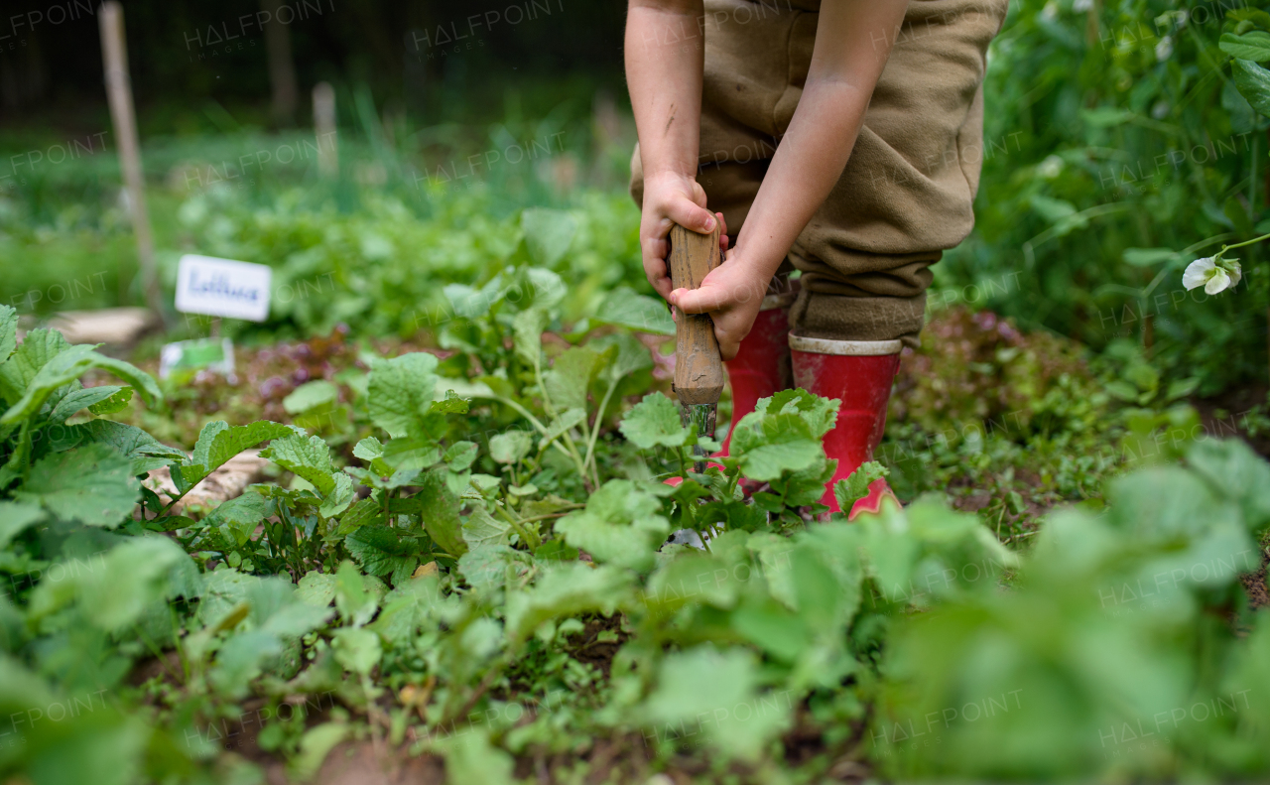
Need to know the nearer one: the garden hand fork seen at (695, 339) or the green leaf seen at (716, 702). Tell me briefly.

The green leaf is closer to the camera.

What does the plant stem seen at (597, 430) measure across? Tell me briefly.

Approximately 0.5cm.

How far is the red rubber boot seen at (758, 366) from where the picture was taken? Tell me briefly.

About 89.4cm.

